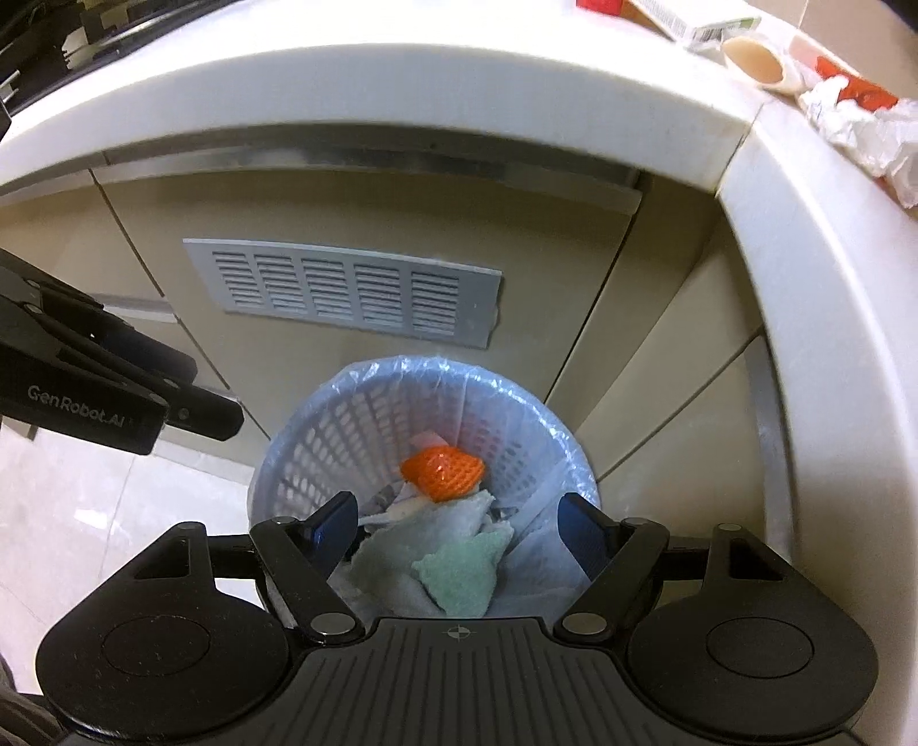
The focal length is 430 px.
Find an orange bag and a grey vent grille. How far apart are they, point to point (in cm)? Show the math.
Orange bag: at (444, 472), depth ≈ 39.8 cm
Grey vent grille: at (412, 296), depth ≈ 27.4 cm
Difference across the image ≈ 13.8 cm
Depth difference = 39.8 - 27.4 = 12.4 cm
Distance = √(difference across the image² + depth difference²) = √(13.8² + 12.4²) = 18.6 cm
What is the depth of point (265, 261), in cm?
26.4
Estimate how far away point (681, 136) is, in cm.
12.5
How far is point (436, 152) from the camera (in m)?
0.179
